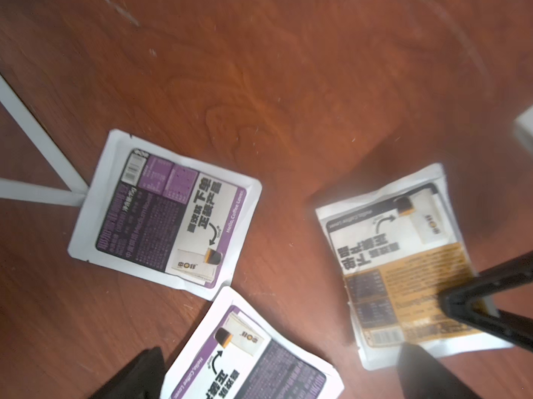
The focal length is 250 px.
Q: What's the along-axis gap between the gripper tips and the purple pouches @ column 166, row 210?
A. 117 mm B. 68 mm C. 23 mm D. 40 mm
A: A
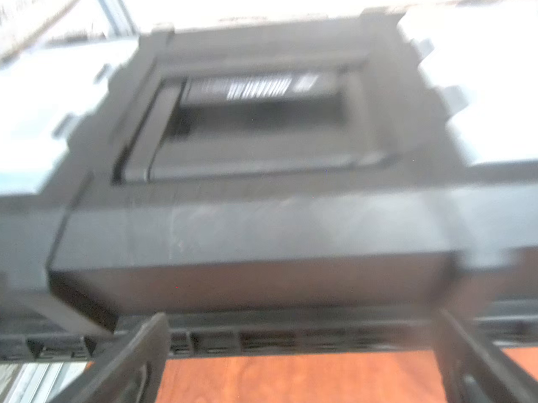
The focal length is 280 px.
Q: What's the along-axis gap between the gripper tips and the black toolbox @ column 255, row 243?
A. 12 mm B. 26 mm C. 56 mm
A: B
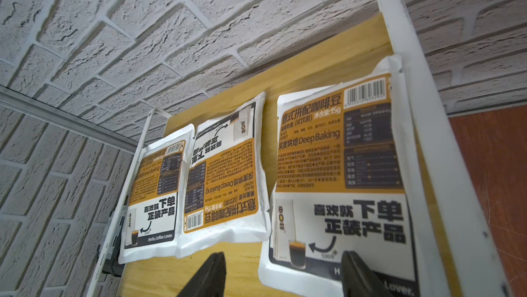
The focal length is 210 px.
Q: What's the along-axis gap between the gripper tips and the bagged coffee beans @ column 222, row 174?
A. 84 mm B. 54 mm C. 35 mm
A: A
